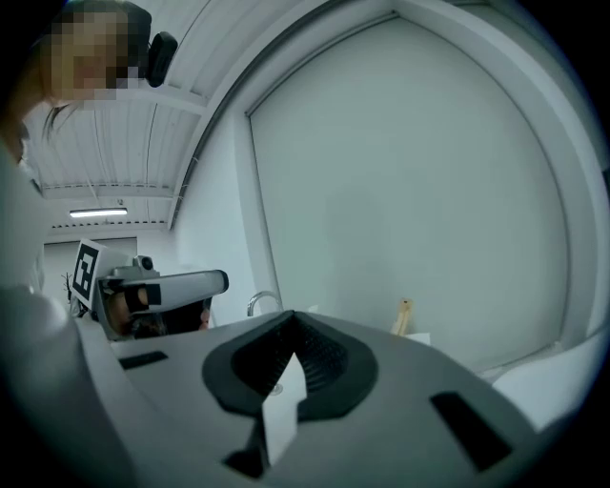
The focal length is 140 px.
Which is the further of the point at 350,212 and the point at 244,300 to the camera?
the point at 244,300

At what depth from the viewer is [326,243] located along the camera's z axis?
657 millimetres

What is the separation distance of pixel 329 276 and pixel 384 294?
0.825ft

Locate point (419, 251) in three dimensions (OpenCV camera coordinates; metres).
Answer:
(0.410, 0.031, 0.430)

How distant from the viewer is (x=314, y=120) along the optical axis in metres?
0.66

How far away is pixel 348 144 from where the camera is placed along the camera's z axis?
1.857ft

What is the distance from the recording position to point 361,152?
0.54m

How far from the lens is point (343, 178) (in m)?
0.59

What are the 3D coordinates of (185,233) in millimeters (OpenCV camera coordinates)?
(-1961, -141, 2001)

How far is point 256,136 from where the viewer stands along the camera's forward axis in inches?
38.29

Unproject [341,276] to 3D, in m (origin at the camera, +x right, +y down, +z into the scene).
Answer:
(0.167, 0.152, 0.616)

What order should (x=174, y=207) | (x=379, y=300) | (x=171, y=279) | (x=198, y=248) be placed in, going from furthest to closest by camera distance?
1. (x=174, y=207)
2. (x=198, y=248)
3. (x=379, y=300)
4. (x=171, y=279)

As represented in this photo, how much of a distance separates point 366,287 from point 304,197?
1.688 ft

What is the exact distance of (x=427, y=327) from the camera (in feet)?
1.31

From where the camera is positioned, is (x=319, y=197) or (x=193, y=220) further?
(x=193, y=220)

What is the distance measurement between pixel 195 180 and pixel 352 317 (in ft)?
7.22

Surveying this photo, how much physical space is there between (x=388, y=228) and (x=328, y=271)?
0.32 meters

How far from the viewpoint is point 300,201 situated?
73.9cm

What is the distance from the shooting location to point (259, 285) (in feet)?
2.60

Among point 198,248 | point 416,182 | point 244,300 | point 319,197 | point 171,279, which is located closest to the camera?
point 171,279

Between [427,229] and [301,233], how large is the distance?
1.809ft

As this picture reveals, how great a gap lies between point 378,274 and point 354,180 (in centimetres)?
39.6

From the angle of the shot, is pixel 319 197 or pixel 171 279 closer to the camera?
pixel 171 279
